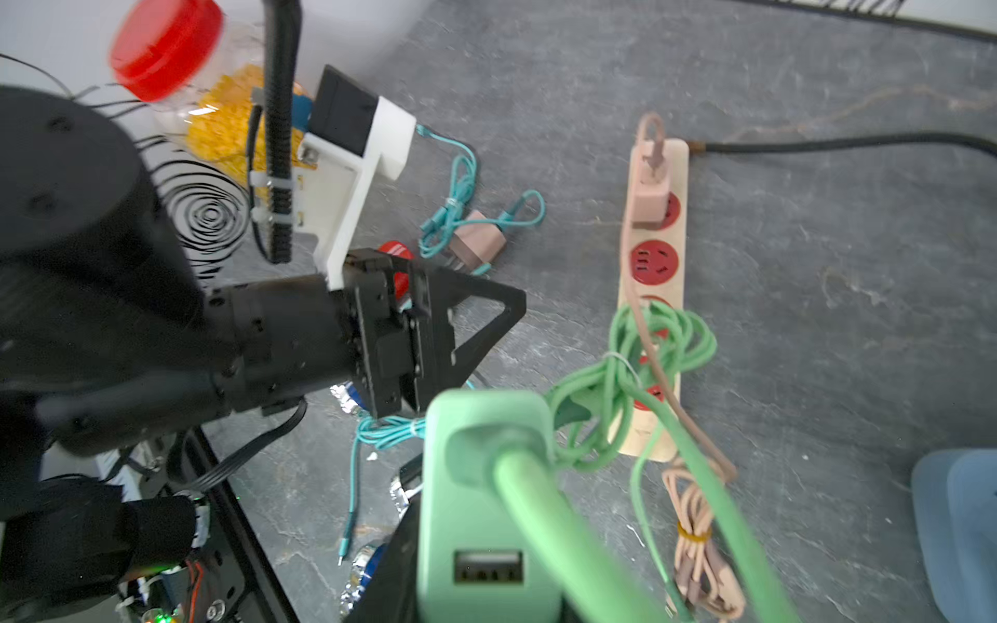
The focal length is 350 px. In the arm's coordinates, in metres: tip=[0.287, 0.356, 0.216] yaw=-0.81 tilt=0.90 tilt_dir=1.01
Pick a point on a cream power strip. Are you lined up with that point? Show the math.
Cream power strip: at (641, 445)
Going straight down, the gripper lands at: (489, 509)
Offset right in the image ≈ 0.057 m
Offset up in the image ≈ 0.024 m
Image right, in the arm's axes = (cos(yaw), sin(yaw)) = (cos(-0.81), sin(-0.81)) = (0.689, -0.724)
Image up, in the arm's axes = (-sin(yaw), cos(yaw)) = (0.724, 0.689)
Move = offset right × image right + offset up × image up = 0.057 × (0.689, -0.724) + 0.024 × (0.724, 0.689) = (0.057, -0.025) m
New position = tip + move = (0.287, 0.356) + (0.057, -0.025) = (0.344, 0.331) m
Distance to move = √(0.057² + (-0.025)²) = 0.062 m
Lined up (within 0.02 m)? 0.062 ≥ 0.02, so no
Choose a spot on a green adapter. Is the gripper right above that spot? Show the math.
Green adapter: at (486, 485)
Going straight down, the gripper lands at: (489, 509)
Offset right in the image ≈ 0.010 m
Offset up in the image ≈ 0.007 m
Image right, in the arm's axes = (cos(yaw), sin(yaw)) = (cos(-0.81), sin(-0.81)) = (0.689, -0.724)
Image up, in the arm's axes = (-sin(yaw), cos(yaw)) = (0.724, 0.689)
Move = offset right × image right + offset up × image up = 0.010 × (0.689, -0.724) + 0.007 × (0.724, 0.689) = (0.012, -0.002) m
New position = tip + move = (0.287, 0.356) + (0.012, -0.002) = (0.299, 0.354) m
Distance to move = √(0.012² + (-0.002)²) = 0.012 m
Lined up (within 0.02 m)? 0.012 < 0.02, so yes
